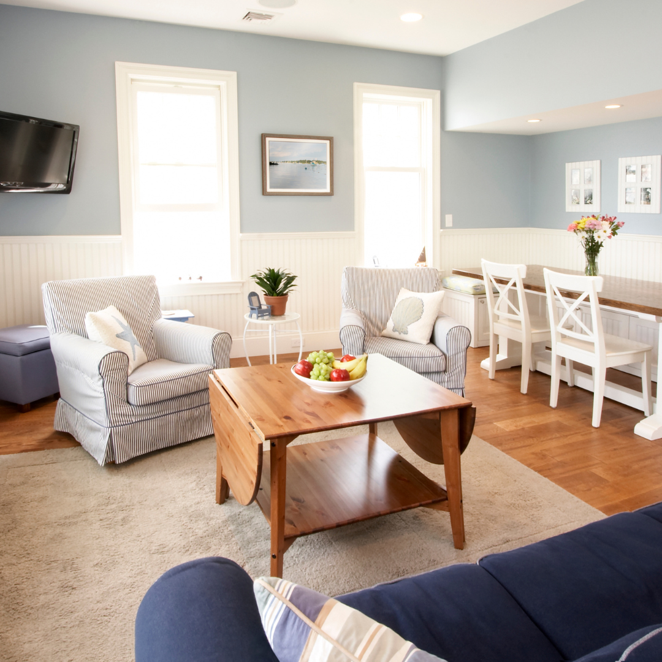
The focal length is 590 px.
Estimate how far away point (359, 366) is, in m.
2.47
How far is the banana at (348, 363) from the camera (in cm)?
252.0
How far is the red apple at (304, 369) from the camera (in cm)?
254.5
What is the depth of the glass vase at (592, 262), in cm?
406.2
